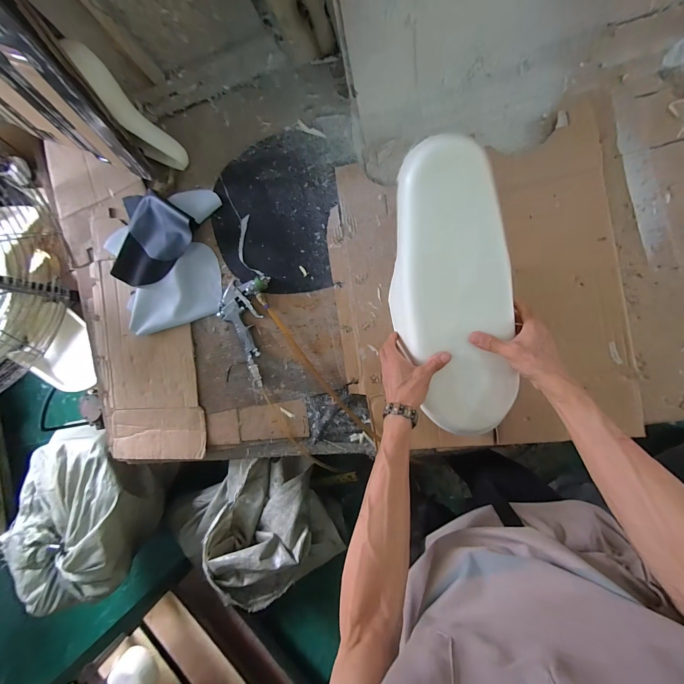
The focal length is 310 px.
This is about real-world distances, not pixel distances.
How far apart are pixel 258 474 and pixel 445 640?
1.091 m

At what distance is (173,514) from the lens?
1.452m

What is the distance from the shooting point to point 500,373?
0.504 meters

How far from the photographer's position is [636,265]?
548 mm

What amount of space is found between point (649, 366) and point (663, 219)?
26.1cm

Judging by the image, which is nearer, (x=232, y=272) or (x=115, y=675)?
(x=232, y=272)

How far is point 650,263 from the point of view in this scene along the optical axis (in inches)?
21.48

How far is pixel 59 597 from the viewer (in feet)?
3.871

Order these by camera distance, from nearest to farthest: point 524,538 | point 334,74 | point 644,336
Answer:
point 524,538 < point 644,336 < point 334,74

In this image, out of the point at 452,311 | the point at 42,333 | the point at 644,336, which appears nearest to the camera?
the point at 452,311

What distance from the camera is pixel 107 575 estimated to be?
3.626ft

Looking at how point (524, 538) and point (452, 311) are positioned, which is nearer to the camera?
point (524, 538)

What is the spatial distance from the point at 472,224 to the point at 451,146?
0.343ft

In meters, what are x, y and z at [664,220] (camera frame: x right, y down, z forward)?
(0.569, -0.215, 0.541)

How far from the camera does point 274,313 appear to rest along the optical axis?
662mm

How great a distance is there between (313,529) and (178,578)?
63.7cm

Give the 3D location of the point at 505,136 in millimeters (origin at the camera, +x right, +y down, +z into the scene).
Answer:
(313, -394, 587)

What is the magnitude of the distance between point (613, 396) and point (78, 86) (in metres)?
1.072

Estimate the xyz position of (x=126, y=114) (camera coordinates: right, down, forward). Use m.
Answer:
(-0.422, -0.444, 0.598)

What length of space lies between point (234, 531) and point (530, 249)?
142.1 cm

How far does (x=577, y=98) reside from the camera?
1.873ft

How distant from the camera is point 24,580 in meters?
1.158

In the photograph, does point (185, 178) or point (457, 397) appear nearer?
point (457, 397)
